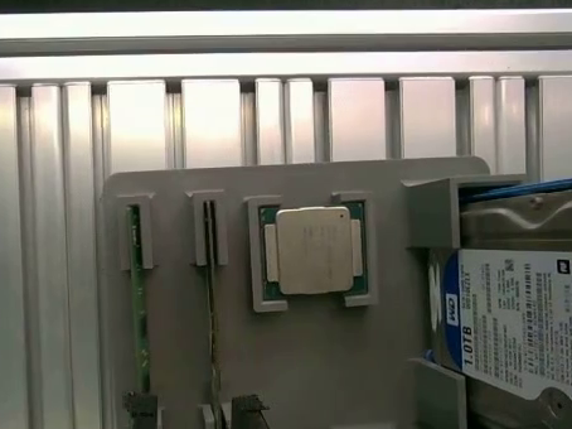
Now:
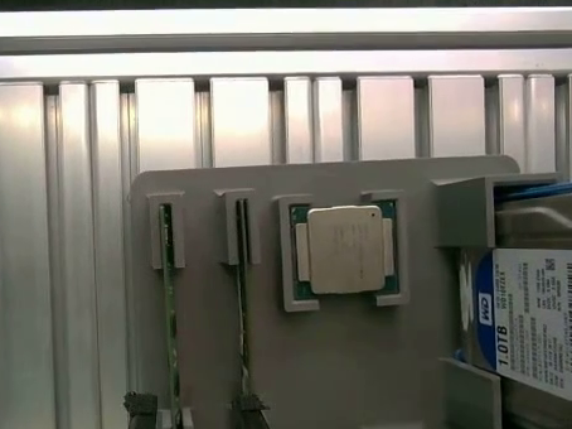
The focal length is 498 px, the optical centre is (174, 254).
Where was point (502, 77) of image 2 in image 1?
[472, 79]
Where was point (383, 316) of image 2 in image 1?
[352, 316]
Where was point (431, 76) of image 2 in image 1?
[402, 78]
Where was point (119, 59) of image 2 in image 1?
[91, 62]
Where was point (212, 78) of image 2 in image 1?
[183, 80]
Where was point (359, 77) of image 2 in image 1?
[330, 79]
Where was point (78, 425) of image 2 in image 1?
[51, 425]
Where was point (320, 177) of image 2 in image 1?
[290, 178]
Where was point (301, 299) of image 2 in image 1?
[270, 300]
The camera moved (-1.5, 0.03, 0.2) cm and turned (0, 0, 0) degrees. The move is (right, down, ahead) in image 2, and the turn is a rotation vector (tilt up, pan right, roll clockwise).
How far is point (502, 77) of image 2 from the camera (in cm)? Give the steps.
In image 1: (472, 79)
Lens distortion: small
Corrected for the turn = (472, 79) rotated by (0, 0, 0) degrees = (472, 79)
Parallax in x = 472 - 502 = -30 px
Pixels from centre = 472 - 174 = 298 px
Depth = (focal length * move right - pixels from centre * move ahead) / parallax = (498 * (-1.5) - 298 * 0.2) / (-30) = (-747 - 59.6) / (-30) = -806.6 / (-30) = 26.9 cm
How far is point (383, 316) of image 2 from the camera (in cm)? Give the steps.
In image 1: (352, 316)
Lens distortion: small
Corrected for the turn = (352, 316) rotated by (0, 0, 0) degrees = (352, 316)
Parallax in x = 352 - 383 = -31 px
Pixels from centre = 352 - 174 = 178 px
Depth = (focal length * move right - pixels from centre * move ahead) / parallax = (498 * (-1.5) - 178 * 0.2) / (-31) = (-747 - 35.6) / (-31) = -782.6 / (-31) = 25.2 cm
